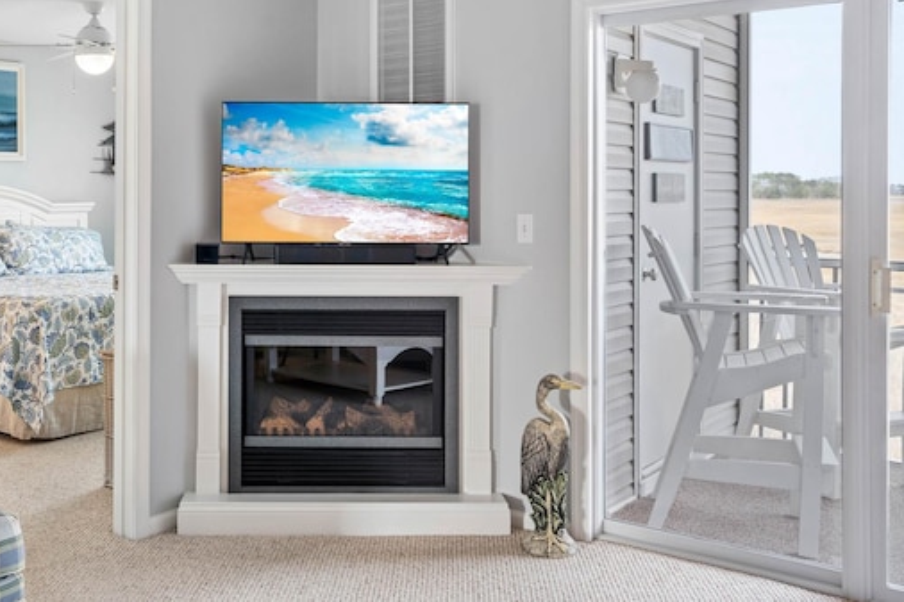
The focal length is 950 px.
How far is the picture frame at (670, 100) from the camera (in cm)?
352.0
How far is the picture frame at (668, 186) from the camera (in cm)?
352.1
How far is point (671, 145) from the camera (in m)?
3.530
